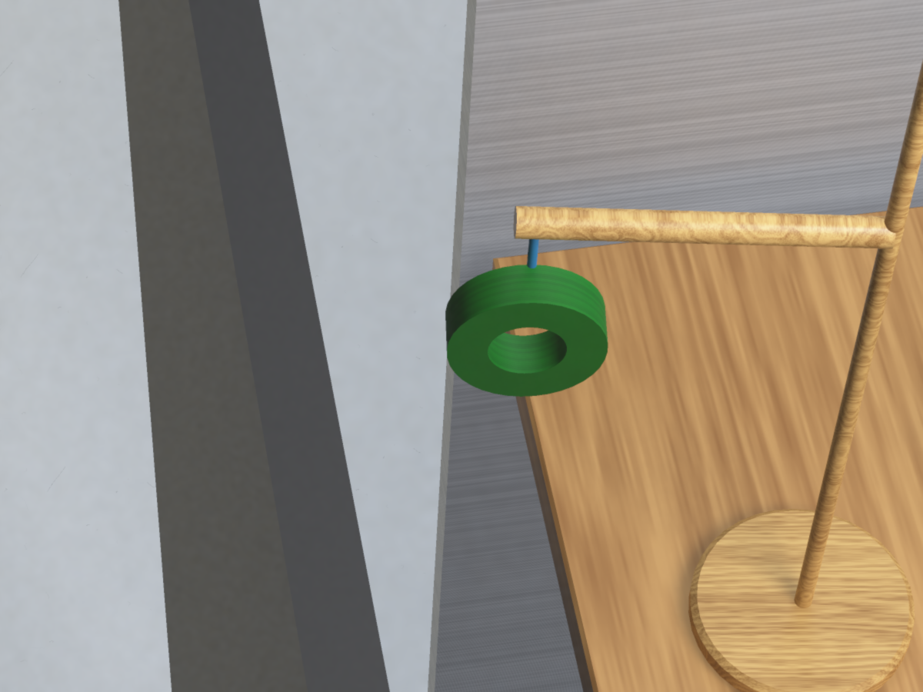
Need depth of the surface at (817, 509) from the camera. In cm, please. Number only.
141

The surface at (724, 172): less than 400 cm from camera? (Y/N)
Y

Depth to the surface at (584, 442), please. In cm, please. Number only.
154

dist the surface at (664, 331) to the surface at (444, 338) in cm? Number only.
99

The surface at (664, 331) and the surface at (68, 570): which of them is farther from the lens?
surface at (68, 570)

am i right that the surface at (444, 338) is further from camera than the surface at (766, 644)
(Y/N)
Y

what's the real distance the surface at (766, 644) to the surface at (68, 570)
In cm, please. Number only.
106

